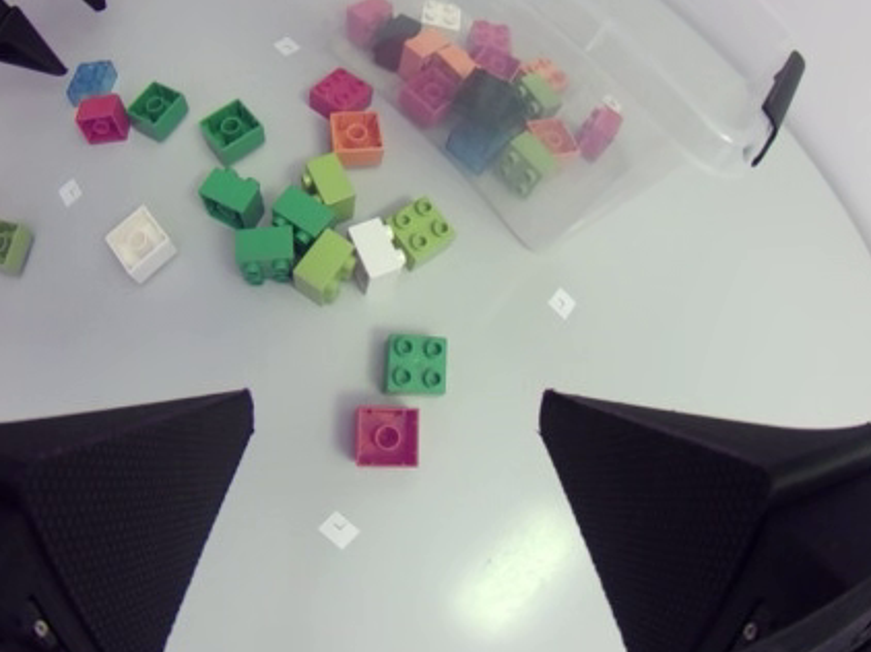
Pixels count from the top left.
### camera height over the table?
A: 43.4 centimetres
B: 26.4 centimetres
B: 26.4 centimetres

